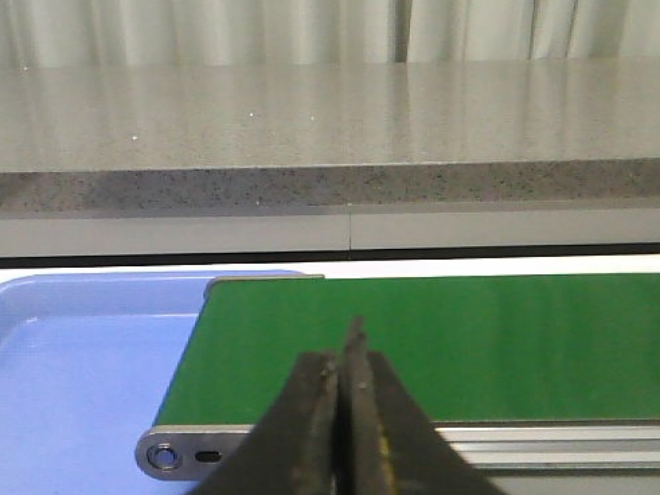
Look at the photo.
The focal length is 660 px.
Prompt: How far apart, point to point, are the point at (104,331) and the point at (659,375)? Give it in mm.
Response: 384 mm.

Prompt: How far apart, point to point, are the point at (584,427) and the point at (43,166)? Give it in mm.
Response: 506 mm.

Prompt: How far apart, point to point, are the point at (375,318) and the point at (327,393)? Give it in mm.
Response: 293 mm.

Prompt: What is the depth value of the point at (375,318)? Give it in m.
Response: 0.392 m.

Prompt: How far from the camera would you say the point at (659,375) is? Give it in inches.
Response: 12.9 in.

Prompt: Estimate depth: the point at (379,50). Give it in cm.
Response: 111.6 cm.

